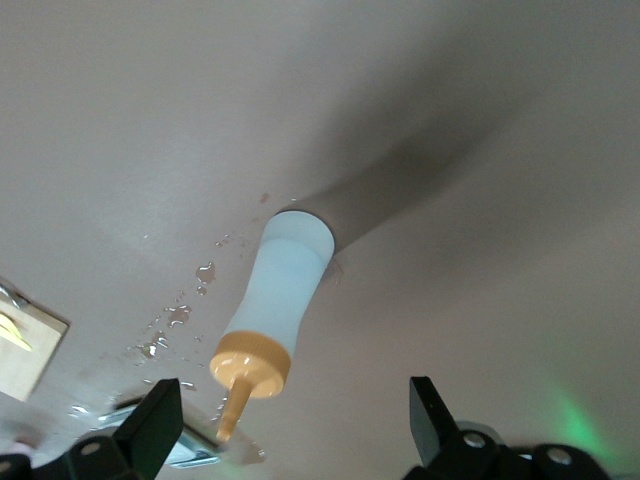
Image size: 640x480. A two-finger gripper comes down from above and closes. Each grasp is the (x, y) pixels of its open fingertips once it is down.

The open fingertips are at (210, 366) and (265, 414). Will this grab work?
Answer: Yes

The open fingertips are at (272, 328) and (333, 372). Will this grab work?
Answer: No

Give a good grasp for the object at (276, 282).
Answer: [[208, 374], [265, 406]]

